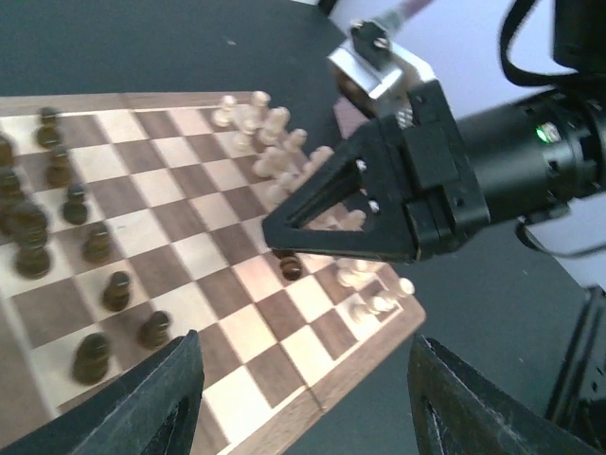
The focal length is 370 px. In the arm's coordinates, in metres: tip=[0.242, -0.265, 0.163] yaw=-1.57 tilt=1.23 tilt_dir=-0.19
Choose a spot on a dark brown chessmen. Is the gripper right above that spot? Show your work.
Dark brown chessmen: at (91, 360)
Going straight down, the gripper lands at: (183, 452)
Gap right in the picture ≈ -0.053 m
Gap up in the picture ≈ 0.023 m
Picture right, in the arm's axes = (cos(yaw), sin(yaw)) = (cos(-1.57), sin(-1.57)) = (0.001, -1.000)
Picture up, in the arm's axes = (-sin(yaw), cos(yaw)) = (1.000, 0.001)
Move = gap right * picture right + gap up * picture up = -0.053 * (0.001, -1.000) + 0.023 * (1.000, 0.001) = (0.023, 0.053) m
Goal = tip + move = (0.242, -0.265) + (0.023, 0.053) = (0.265, -0.212) m
Length of the move = sqrt(0.023^2 + 0.053^2) = 0.058 m
Lined up (within 0.02 m)? 0.058 >= 0.02, so no
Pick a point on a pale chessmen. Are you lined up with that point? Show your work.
Pale chessmen: at (223, 114)
Going straight down, the gripper lands at: (183, 452)
Gap right in the picture ≈ -0.030 m (measured in the arm's xy plane; from this camera angle, the point appears right of the landing spot)
Gap up in the picture ≈ 0.263 m
Picture right, in the arm's axes = (cos(yaw), sin(yaw)) = (cos(-1.57), sin(-1.57)) = (0.001, -1.000)
Picture up, in the arm's axes = (-sin(yaw), cos(yaw)) = (1.000, 0.001)
Move = gap right * picture right + gap up * picture up = -0.030 * (0.001, -1.000) + 0.263 * (1.000, 0.001) = (0.263, 0.030) m
Goal = tip + move = (0.242, -0.265) + (0.263, 0.030) = (0.505, -0.235) m
Length of the move = sqrt(0.263^2 + 0.030^2) = 0.265 m
Lined up (within 0.02 m)? 0.265 >= 0.02, so no
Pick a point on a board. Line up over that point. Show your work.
Board: at (175, 193)
Going straight down, the gripper lands at: (183, 452)
Gap right in the picture ≈ -0.045 m
Gap up in the picture ≈ 0.159 m
Picture right, in the arm's axes = (cos(yaw), sin(yaw)) = (cos(-1.57), sin(-1.57)) = (0.001, -1.000)
Picture up, in the arm's axes = (-sin(yaw), cos(yaw)) = (1.000, 0.001)
Move = gap right * picture right + gap up * picture up = -0.045 * (0.001, -1.000) + 0.159 * (1.000, 0.001) = (0.159, 0.045) m
Goal = tip + move = (0.242, -0.265) + (0.159, 0.045) = (0.401, -0.220) m
Length of the move = sqrt(0.159^2 + 0.045^2) = 0.165 m
Lined up before the move (within 0.02 m)? 0.165 >= 0.02, so no
